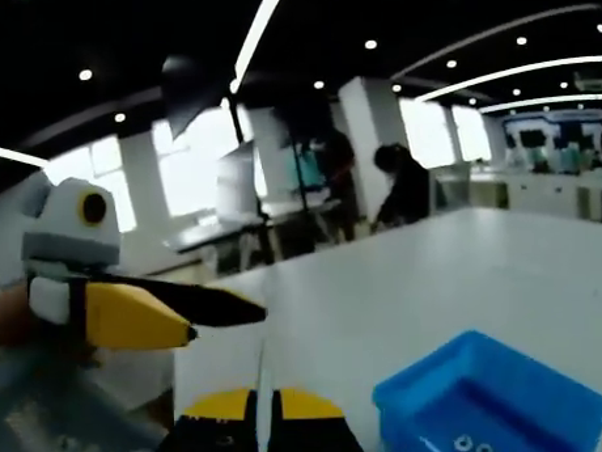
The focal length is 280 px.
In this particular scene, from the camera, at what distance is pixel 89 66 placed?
182.2 centimetres

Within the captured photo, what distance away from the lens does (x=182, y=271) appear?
11.614 feet

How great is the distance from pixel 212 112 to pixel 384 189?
8.807 feet

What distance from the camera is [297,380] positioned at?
0.884 feet

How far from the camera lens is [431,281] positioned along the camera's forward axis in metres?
0.461

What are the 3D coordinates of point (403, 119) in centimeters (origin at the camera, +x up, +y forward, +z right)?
(158.7, 373.5, 156.1)

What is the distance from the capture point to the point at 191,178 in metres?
3.693

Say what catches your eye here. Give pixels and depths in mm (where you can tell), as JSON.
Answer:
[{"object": "tweezers", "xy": [261, 376]}, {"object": "blue container", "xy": [415, 430], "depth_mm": 129}]

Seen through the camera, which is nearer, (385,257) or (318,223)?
(385,257)

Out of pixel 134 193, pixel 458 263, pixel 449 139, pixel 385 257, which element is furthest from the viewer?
pixel 449 139

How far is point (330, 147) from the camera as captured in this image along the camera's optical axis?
2231 millimetres

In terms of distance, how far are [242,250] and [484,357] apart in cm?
199.1

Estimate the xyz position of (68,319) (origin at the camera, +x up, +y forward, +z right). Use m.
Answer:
(-0.046, 0.099, -0.118)

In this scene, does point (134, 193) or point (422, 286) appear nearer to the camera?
point (422, 286)

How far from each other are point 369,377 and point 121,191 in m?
4.061

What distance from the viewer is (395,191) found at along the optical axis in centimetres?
177.8

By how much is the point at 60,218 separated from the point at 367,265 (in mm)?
582

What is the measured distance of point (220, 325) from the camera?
179 mm
